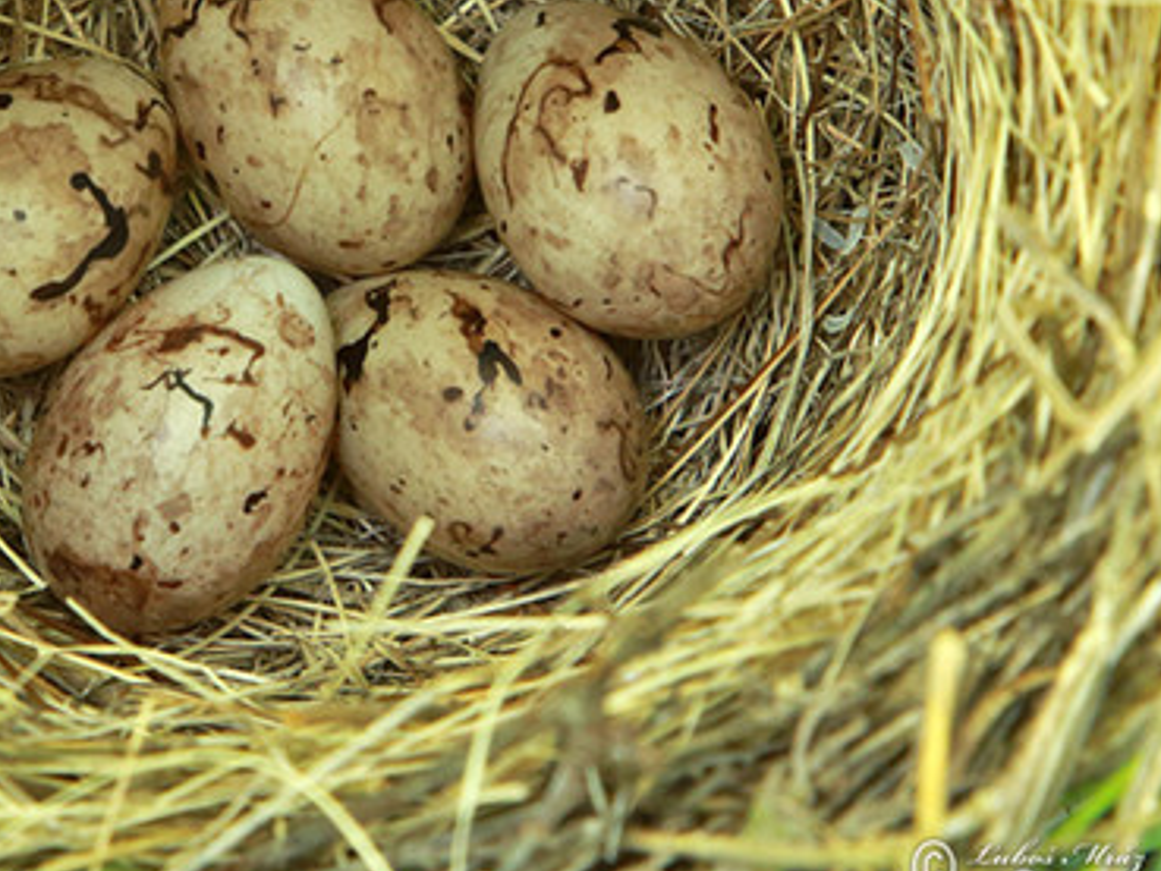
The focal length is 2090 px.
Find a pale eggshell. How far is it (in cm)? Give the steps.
Position in the image: (184, 448)
Edges: (89, 608), (291, 265)
Apparent size = sqrt((291 - 89)^2 + (608 - 265)^2) = 398 px
Physical size ≈ 2.0 cm
Distance from the camera = focal length * physical size / apparent size = 2090 * 2.0 / 398 = 10.5 cm
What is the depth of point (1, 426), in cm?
11.5
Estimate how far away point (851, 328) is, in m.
0.110
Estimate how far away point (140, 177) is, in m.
0.111
